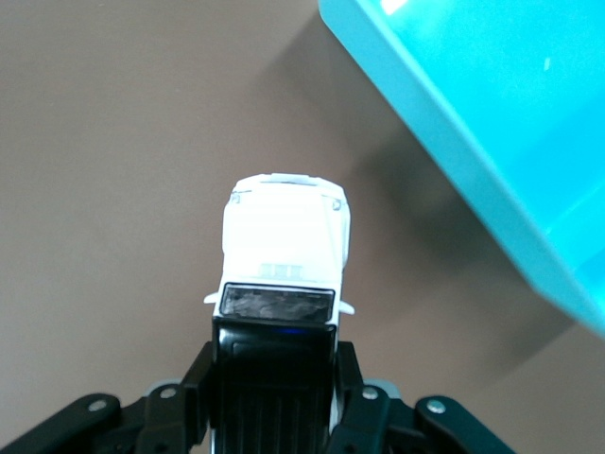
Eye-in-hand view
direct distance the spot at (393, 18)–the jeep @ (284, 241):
0.232 m.
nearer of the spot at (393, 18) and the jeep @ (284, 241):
The jeep @ (284, 241).
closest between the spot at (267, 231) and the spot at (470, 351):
The spot at (267, 231).
